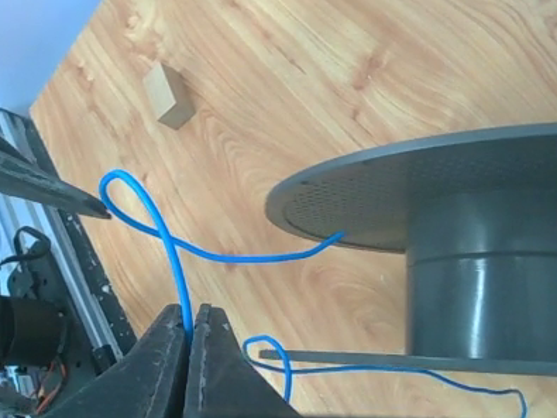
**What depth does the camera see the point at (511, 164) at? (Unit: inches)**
~7.5 inches

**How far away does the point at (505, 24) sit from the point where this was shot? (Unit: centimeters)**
~38.7 centimeters

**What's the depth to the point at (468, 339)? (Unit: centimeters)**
~21.7 centimeters

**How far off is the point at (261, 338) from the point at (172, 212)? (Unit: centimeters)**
~14.4 centimeters

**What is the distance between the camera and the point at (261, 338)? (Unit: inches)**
~16.9 inches

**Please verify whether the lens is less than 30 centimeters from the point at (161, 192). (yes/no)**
No

